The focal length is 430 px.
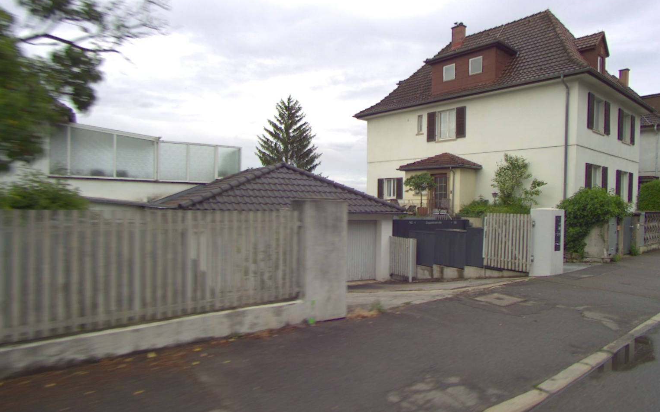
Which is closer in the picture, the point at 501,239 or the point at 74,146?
the point at 501,239

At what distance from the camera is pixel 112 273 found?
158 inches

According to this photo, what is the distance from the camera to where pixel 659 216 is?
1601 centimetres

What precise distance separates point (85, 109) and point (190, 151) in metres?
13.8

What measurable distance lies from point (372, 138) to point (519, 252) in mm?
18146

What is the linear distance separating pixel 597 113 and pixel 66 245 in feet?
75.4

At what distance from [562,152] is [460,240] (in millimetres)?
10084

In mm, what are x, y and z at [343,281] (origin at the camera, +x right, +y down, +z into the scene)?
(437, 2340, 13904)

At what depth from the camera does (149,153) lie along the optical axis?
1660cm

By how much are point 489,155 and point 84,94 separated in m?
20.6

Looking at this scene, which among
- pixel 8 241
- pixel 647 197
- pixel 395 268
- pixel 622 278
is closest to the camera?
pixel 8 241

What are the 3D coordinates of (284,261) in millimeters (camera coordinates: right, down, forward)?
(-529, 621, 4977)

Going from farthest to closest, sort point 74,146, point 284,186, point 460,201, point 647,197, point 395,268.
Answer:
point 460,201 > point 647,197 > point 74,146 > point 395,268 > point 284,186

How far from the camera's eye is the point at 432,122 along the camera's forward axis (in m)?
24.2

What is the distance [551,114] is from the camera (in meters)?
19.5

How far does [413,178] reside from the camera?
2030cm

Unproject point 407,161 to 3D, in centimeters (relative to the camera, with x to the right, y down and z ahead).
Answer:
(459, -257, 2562)

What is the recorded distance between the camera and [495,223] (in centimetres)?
1110

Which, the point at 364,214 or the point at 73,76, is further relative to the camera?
the point at 364,214

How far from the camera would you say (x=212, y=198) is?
11.6m

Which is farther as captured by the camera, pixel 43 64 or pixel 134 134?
pixel 134 134

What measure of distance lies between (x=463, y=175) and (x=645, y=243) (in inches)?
323

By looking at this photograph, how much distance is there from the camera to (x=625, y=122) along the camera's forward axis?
22.7 m
